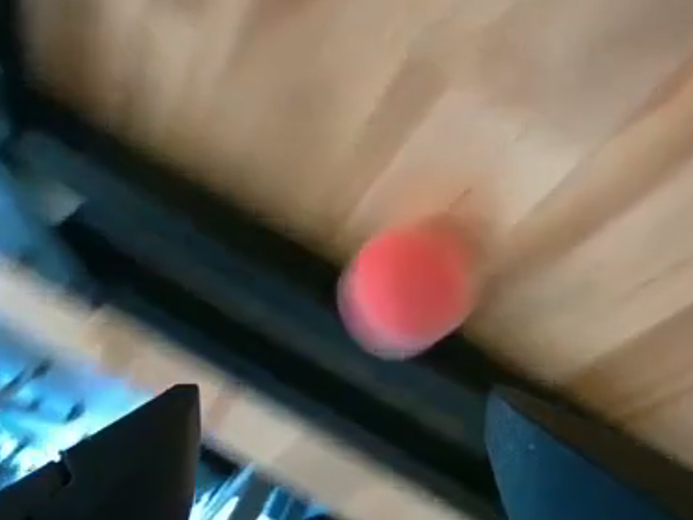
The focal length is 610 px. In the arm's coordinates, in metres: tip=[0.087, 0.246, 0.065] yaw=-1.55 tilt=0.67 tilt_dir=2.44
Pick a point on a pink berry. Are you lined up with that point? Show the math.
Pink berry: pixel (405, 286)
Where the gripper would land if lowered straight down: (455, 207)
Error right in the picture ~ -0.004 m
Error up in the picture ~ -0.011 m
Picture right, in the arm's axes = (cos(yaw), sin(yaw)) = (cos(-1.55), sin(-1.55)) = (0.021, -1.000)
Picture up, in the arm's axes = (-sin(yaw), cos(yaw)) = (1.000, 0.021)
Move = error right * picture right + error up * picture up = -0.004 * (0.021, -1.000) + (-0.011) * (1.000, 0.021) = (-0.011, 0.004) m
Goal = tip + move = (0.087, 0.246) + (-0.011, 0.004) = (0.076, 0.250) m
Length of the move = sqrt((-0.011)**2 + 0.004**2) = 0.012 m
Lined up (within 0.02 m)? 0.012 < 0.02, so yes
